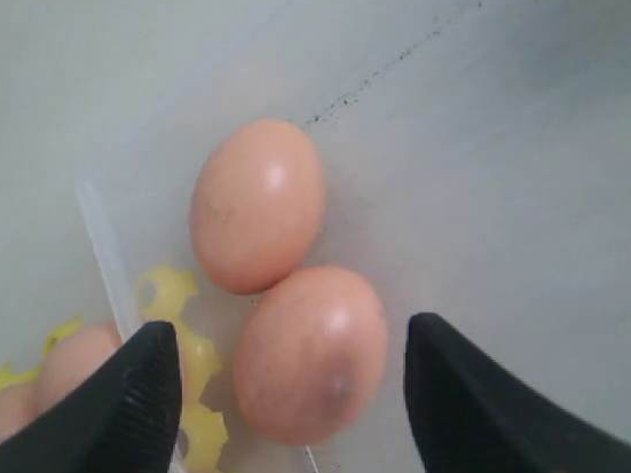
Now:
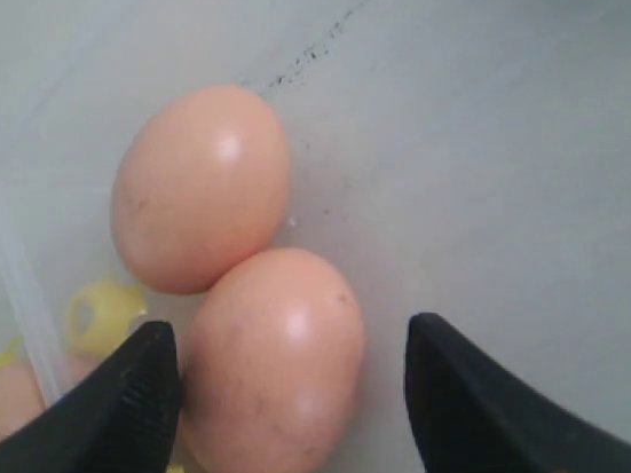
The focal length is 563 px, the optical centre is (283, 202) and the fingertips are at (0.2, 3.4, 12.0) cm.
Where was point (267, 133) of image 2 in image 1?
[309, 160]
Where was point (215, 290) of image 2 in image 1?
[271, 293]
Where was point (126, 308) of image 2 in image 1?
[181, 291]
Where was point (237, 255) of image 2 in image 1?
[287, 263]
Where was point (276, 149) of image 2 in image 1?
[316, 173]
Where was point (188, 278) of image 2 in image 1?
[249, 281]
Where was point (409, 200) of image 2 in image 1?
[416, 219]
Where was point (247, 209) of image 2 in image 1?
[295, 224]
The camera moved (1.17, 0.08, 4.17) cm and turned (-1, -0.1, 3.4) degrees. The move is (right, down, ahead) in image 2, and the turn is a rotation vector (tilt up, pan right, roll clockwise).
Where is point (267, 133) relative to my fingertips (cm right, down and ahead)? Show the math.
Same point in image 1: (309, 160)
Lens distortion: small
Without the rotation = (309, 160) rotated by (1, 0.1, -3.4) degrees = (307, 149)
Disparity in x = 307 - 267 = 40 px
Pixels from centre = 307 - 283 = 24 px
Depth = (focal length · move right - pixels from centre · move ahead) / disparity = (563 · 1.17 - 24 · 4.17) / 40 = (658.71 - 100.08) / 40 = 558.63 / 40 = 14.0 cm
Right of the camera = (x - centre x) · depth / focal length = (267 - 283) · 14.0 / 563 = -0.4 cm
Down from the camera = (y - centre y) · depth / focal length = (133 - 202) · 14.0 / 563 = -1.7 cm
From the fingertips = (right, down, depth) - fingertips = (-0.4, -1.7, 14.0) - (0.2, 3.4, 12.0) = (-0.6, -5.1, 2.0) cm
Would closing now pinch that exact spot? no
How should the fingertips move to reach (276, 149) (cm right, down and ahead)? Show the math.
Same point in image 1: (316, 173)
Lens distortion: small
Without the rotation = (316, 173) rotated by (1, 0.1, -3.4) degrees = (315, 161)
Disparity in x = 315 - 276 = 39 px
Pixels from centre = 315 - 283 = 32 px
Depth = (focal length · move right - pixels from centre · move ahead) / disparity = (563 · 1.17 - 32 · 4.17) / 39 = (658.71 - 133.44) / 39 = 525.27 / 39 = 13.5 cm
Right of the camera = (x - centre x) · depth / focal length = (276 - 283) · 13.5 / 563 = -0.2 cm
Down from the camera = (y - centre y) · depth / focal length = (149 - 202) · 13.5 / 563 = -1.3 cm
From the fingertips = (right, down, depth) - fingertips = (-0.2, -1.3, 13.5) - (0.2, 3.4, 12.0) = (-0.4, -4.7, 1.5) cm
Would closing now pinch that exact spot? no
